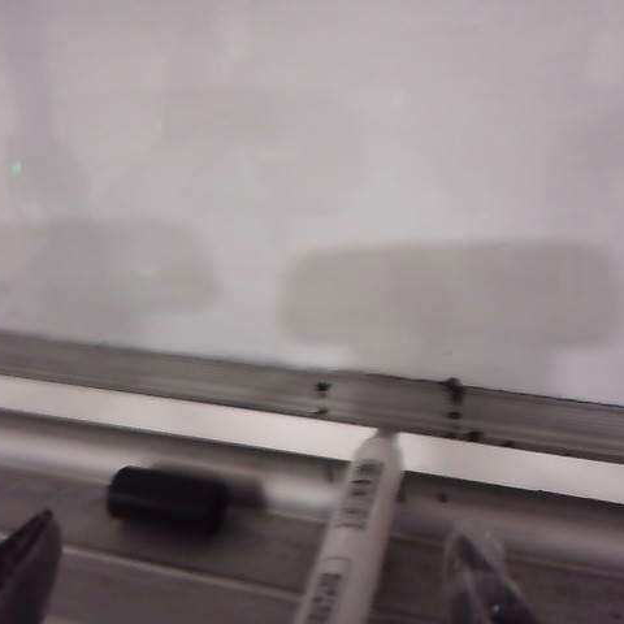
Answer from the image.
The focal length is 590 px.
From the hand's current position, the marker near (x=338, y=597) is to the right.
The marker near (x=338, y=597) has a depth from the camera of 0.13 metres.
